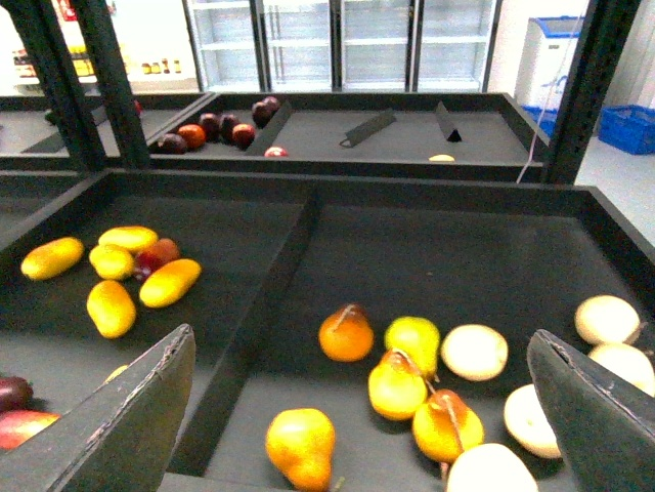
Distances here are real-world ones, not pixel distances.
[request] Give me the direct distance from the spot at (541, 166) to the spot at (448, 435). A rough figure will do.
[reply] Estimated: 0.86 m.
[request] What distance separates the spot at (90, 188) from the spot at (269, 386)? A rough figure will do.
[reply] Roughly 0.76 m.
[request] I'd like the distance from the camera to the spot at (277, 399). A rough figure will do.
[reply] The camera is 0.56 m from the spot at (277, 399).
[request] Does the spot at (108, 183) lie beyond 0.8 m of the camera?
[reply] yes
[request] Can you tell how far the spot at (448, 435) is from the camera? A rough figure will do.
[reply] Approximately 0.43 m.
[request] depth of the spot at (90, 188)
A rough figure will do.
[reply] The camera is 1.02 m from the spot at (90, 188).
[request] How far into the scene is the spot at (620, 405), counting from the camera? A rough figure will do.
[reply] 0.07 m.
